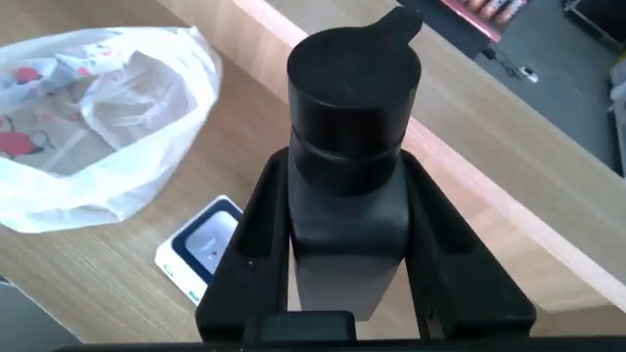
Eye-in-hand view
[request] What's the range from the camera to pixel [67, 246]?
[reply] 385 mm or so.
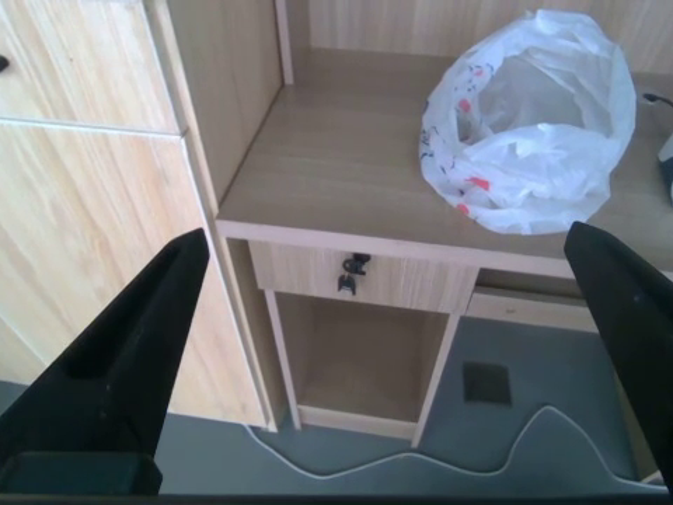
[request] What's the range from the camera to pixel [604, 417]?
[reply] 1055 mm or so.
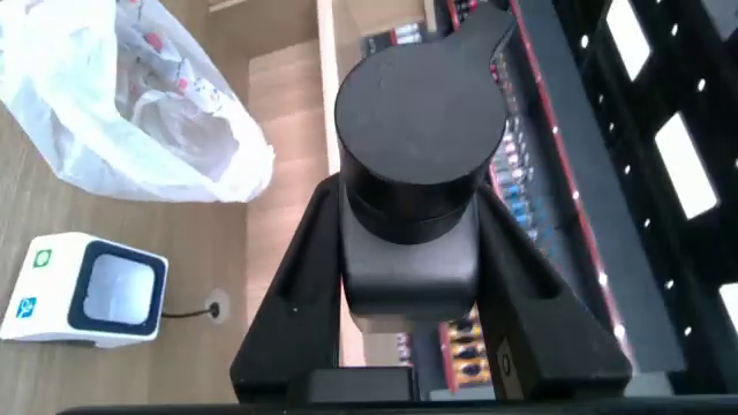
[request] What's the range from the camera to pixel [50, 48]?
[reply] 346 mm or so.
